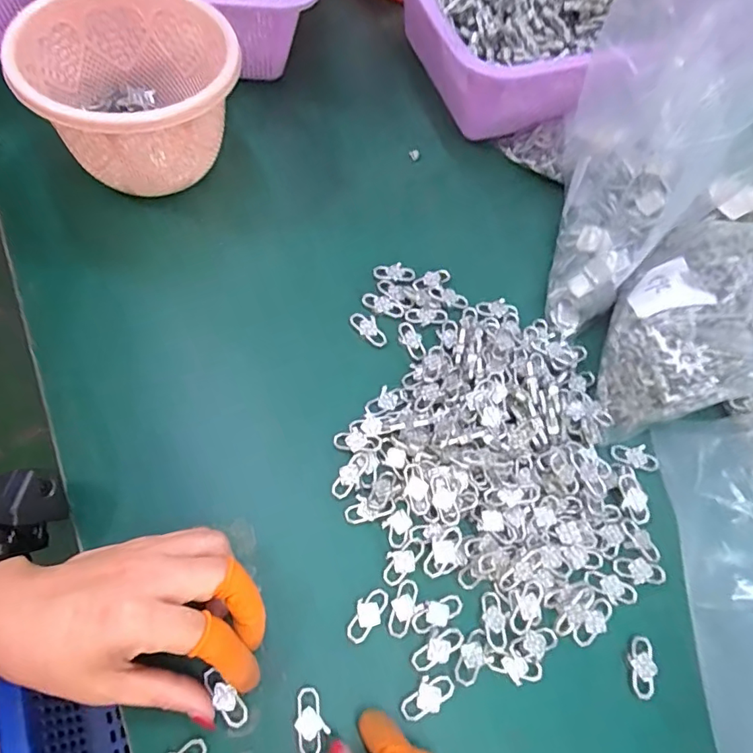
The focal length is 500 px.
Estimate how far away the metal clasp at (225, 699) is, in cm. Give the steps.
Edges: (212, 668), (234, 731)
Real size ≈ 3.5 cm
Size in the image = √((234 − 212)² + (731 − 668)²) = 67 px
Depth = focal length × real size ÷ size in the image = 500 × 3.5 ÷ 67 = 26.1 cm
